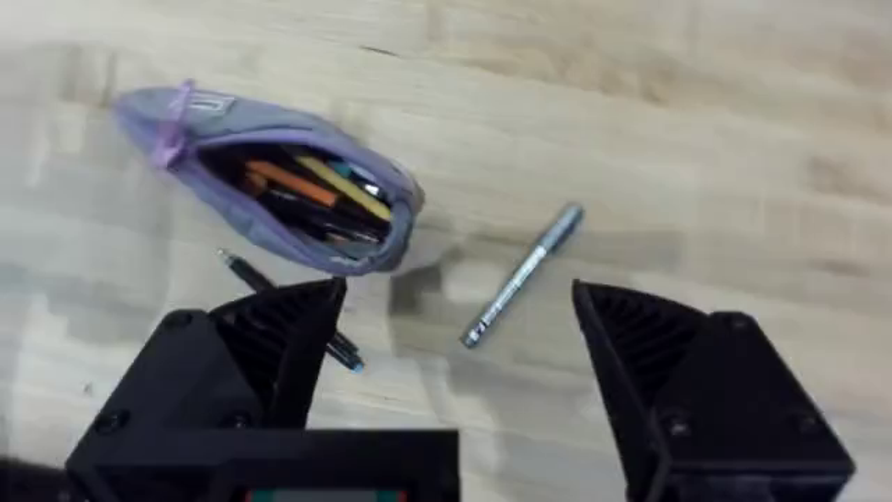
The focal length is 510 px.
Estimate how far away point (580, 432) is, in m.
0.40
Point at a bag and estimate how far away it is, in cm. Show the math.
Location: (279, 188)
Edge pixels: (119, 96), (408, 241)
Apparent size = sqrt((408 - 119)**2 + (241 - 96)**2) = 323 px
Real size ~ 22.4 cm
Distance = focal length * real size / apparent size = 510 * 22.4 / 323 = 35.4 cm
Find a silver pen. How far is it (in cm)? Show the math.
Location: (523, 274)
Edge pixels: (464, 345), (580, 205)
Apparent size = sqrt((580 - 464)**2 + (345 - 205)**2) = 182 px
Real size ~ 14.1 cm
Distance = focal length * real size / apparent size = 510 * 14.1 / 182 = 39.5 cm
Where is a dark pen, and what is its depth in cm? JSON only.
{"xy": [251, 275], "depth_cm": 40.5}
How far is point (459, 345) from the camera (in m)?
0.41
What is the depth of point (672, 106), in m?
0.41
